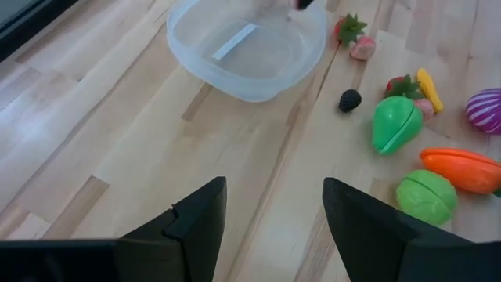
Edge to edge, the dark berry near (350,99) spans 2.8 cm.
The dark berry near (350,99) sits 29.0 cm from the camera.
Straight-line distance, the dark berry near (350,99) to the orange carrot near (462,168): 12.9 cm.
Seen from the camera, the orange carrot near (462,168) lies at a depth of 24.9 cm.
